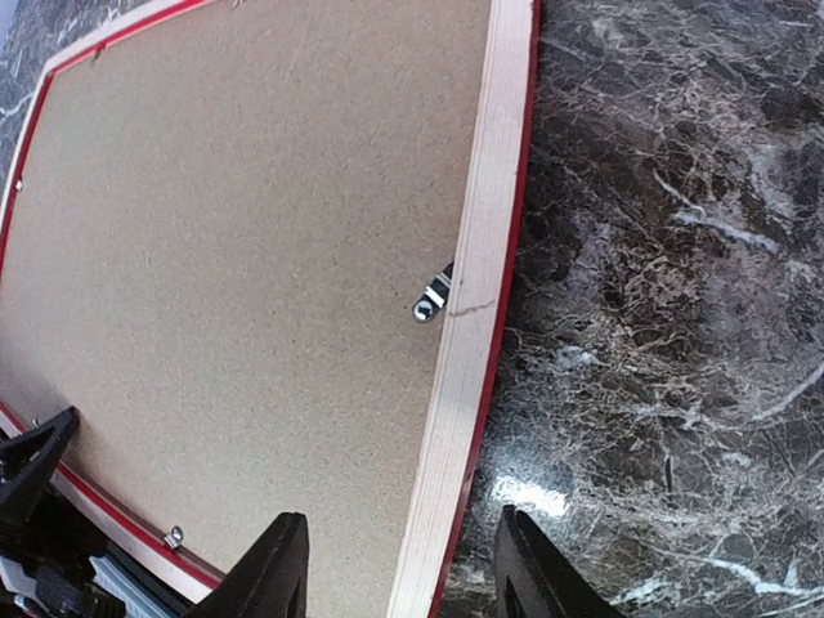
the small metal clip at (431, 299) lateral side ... right
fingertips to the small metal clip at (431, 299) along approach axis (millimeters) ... 96
